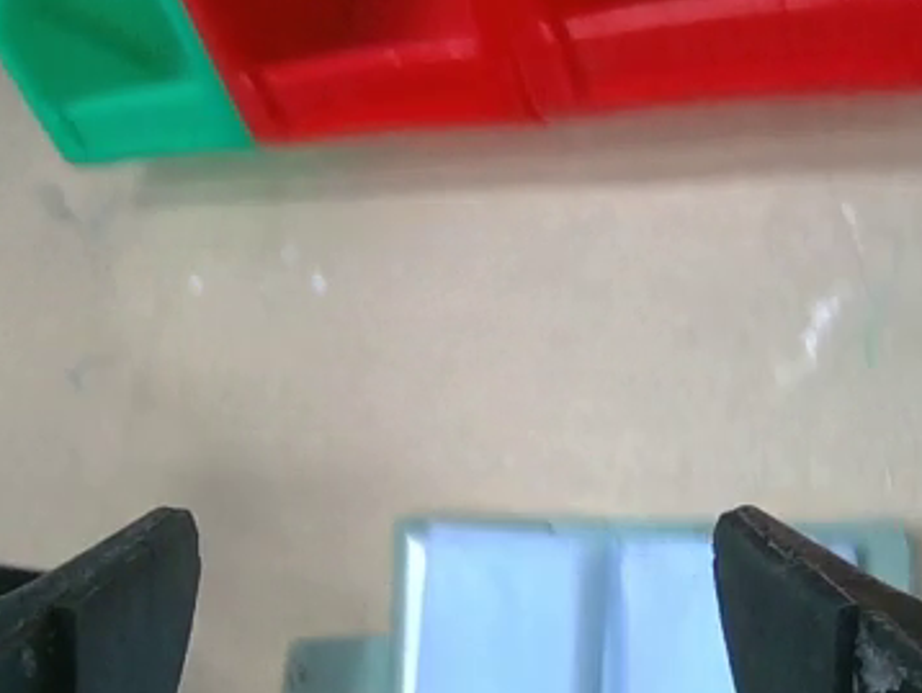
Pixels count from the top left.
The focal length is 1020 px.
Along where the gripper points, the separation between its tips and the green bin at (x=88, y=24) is 12.5 inches.
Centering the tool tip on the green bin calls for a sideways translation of 6.2 inches to the left.
